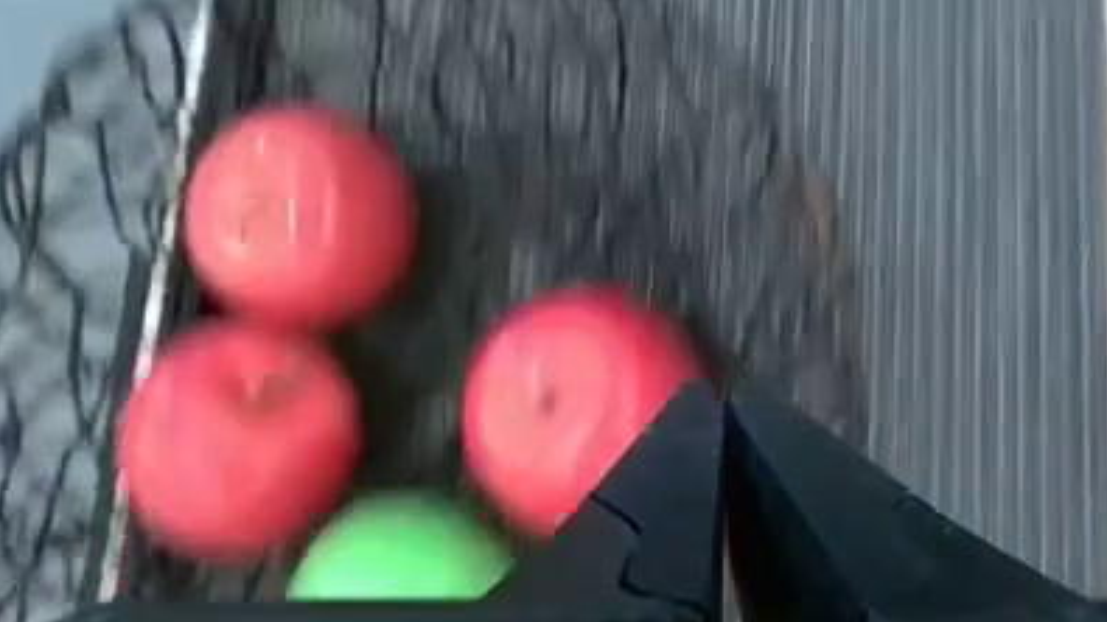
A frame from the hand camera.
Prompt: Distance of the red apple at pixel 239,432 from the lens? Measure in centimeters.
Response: 30.8 cm, roughly.

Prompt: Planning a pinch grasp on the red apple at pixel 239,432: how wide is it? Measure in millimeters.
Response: Close to 83 mm.

